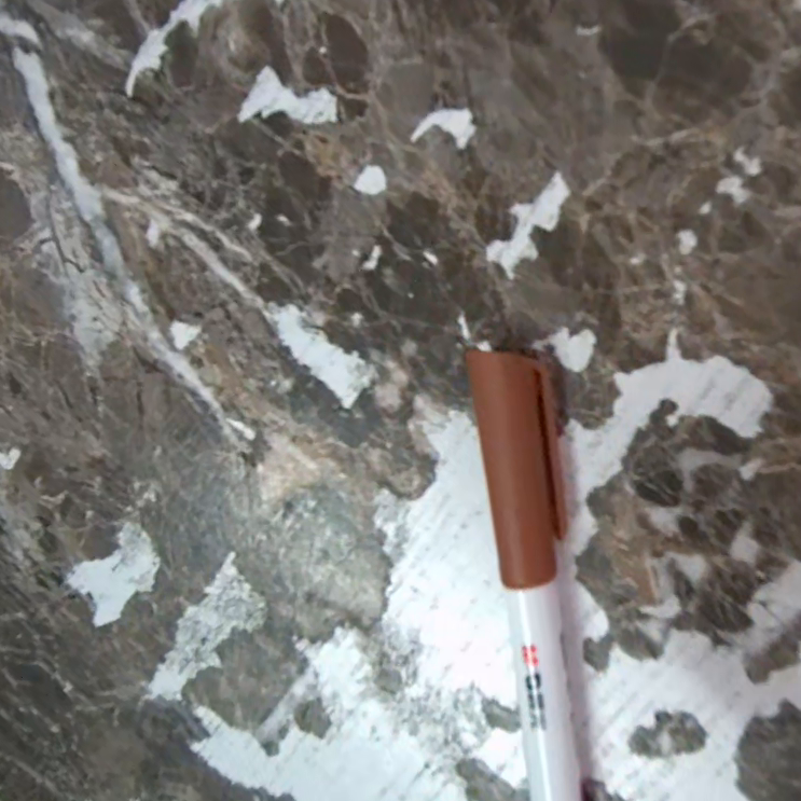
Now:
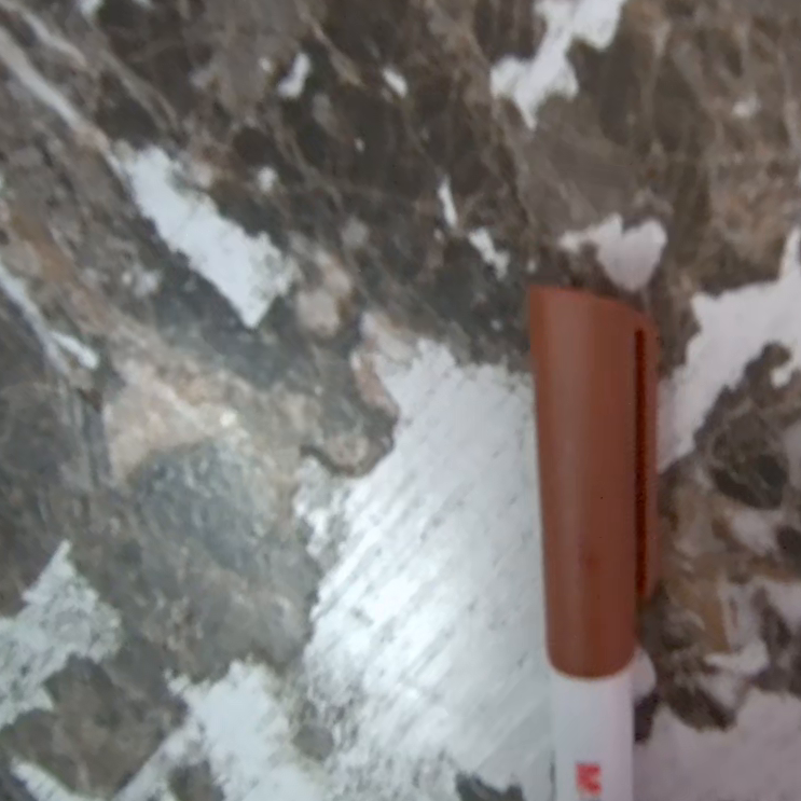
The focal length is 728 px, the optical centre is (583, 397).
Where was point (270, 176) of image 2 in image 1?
[358, 317]
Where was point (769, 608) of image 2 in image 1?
[678, 572]
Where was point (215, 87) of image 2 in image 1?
[325, 267]
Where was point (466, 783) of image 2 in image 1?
[488, 704]
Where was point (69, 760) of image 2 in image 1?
[230, 702]
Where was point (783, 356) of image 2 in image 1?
[672, 407]
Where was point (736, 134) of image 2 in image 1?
[633, 275]
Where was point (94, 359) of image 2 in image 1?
[252, 434]
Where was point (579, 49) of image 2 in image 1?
[537, 232]
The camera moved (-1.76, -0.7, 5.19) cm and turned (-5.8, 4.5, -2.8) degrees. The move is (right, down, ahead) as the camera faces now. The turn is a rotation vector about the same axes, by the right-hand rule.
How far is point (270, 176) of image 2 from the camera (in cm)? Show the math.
Match in image 1: (358, 317)
Lens distortion: small, but non-square pixels can throw off triangulation
Depth ≈ 8.9 cm
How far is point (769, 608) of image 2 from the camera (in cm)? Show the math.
Match in image 1: (678, 572)
Lens distortion: small, but non-square pixels can throw off triangulation
Depth ≈ 9.2 cm
